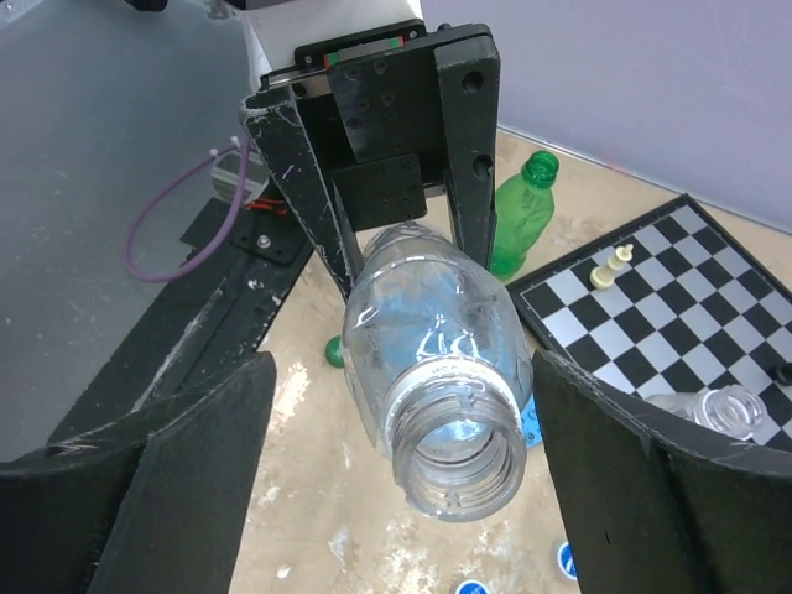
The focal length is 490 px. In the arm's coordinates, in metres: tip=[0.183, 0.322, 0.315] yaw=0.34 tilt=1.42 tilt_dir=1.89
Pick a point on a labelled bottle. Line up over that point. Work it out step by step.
Labelled bottle: at (438, 371)
Spot straight below the gripper: (401, 362)
Error right in the picture ≈ 0.003 m
Error up in the picture ≈ -0.018 m
Picture right, in the arm's axes = (cos(yaw), sin(yaw)) = (cos(0.34), sin(0.34)) = (0.943, 0.333)
Picture up, in the arm's axes = (-sin(yaw), cos(yaw)) = (-0.333, 0.943)
Move = error right × picture right + error up × picture up = 0.003 × (0.943, 0.333) + (-0.018) × (-0.333, 0.943) = (0.009, -0.016) m
Target = tip + move = (0.183, 0.322) + (0.009, -0.016) = (0.192, 0.306) m
Distance to move = √(0.009² + (-0.016)²) = 0.018 m
Lined up before moving (within 0.02 m)? 0.018 < 0.02, so yes
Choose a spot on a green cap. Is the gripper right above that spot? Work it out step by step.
Green cap: at (540, 170)
Spot straight below the gripper: (401, 362)
Error right in the picture ≈ 0.140 m
Error up in the picture ≈ 0.255 m
Picture right, in the arm's axes = (cos(yaw), sin(yaw)) = (cos(0.34), sin(0.34)) = (0.943, 0.333)
Picture up, in the arm's axes = (-sin(yaw), cos(yaw)) = (-0.333, 0.943)
Move = error right × picture right + error up × picture up = 0.140 × (0.943, 0.333) + 0.255 × (-0.333, 0.943) = (0.047, 0.287) m
Target = tip + move = (0.183, 0.322) + (0.047, 0.287) = (0.230, 0.609) m
Distance to move = √(0.047² + 0.287²) = 0.291 m
Lined up (within 0.02 m)? 0.291 ≥ 0.02, so no
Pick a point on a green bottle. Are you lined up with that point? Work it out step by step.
Green bottle: at (524, 198)
Spot straight below the gripper: (401, 362)
Error right in the picture ≈ 0.136 m
Error up in the picture ≈ 0.249 m
Picture right, in the arm's axes = (cos(yaw), sin(yaw)) = (cos(0.34), sin(0.34)) = (0.943, 0.333)
Picture up, in the arm's axes = (-sin(yaw), cos(yaw)) = (-0.333, 0.943)
Move = error right × picture right + error up × picture up = 0.136 × (0.943, 0.333) + 0.249 × (-0.333, 0.943) = (0.045, 0.280) m
Target = tip + move = (0.183, 0.322) + (0.045, 0.280) = (0.228, 0.602) m
Distance to move = √(0.045² + 0.280²) = 0.284 m
Lined up (within 0.02 m)? 0.284 ≥ 0.02, so no
